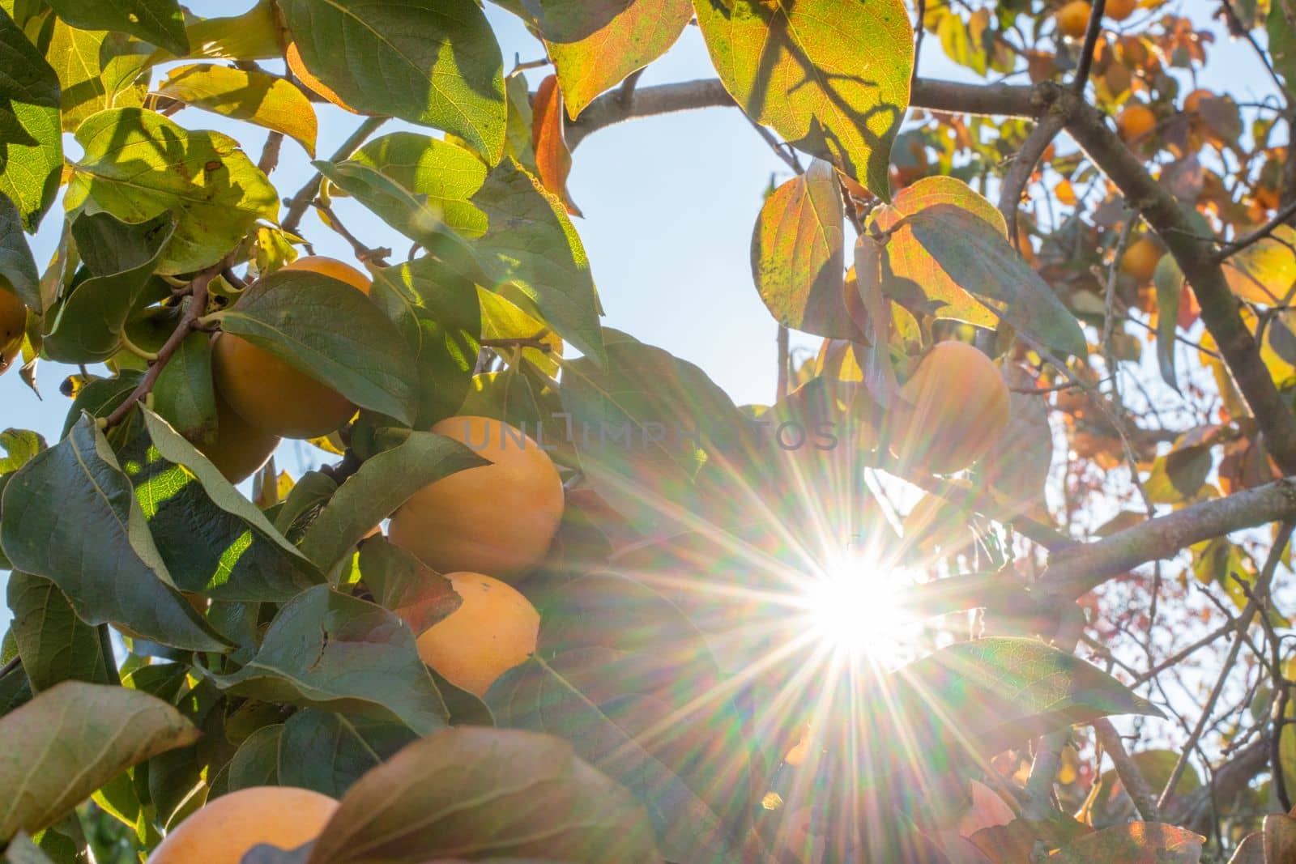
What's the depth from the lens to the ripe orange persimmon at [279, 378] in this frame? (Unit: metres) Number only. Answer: 0.629
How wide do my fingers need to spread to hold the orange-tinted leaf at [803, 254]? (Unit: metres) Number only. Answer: 0.045
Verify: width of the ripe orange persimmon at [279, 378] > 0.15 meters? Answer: No
